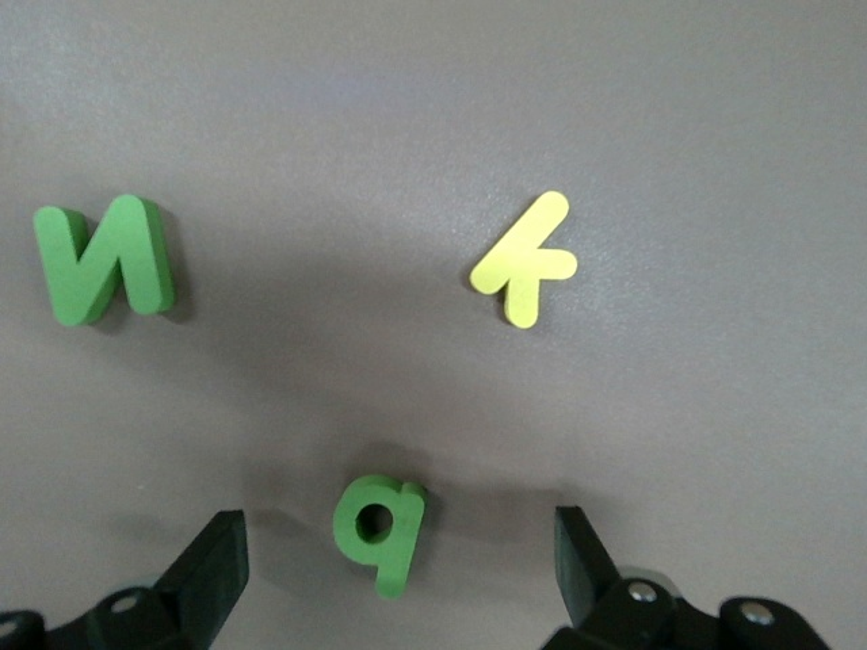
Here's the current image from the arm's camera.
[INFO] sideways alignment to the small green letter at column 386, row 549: Left by 0.3 cm
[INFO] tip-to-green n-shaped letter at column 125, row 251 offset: Left by 7.0 cm; up by 8.2 cm; back by 1.8 cm
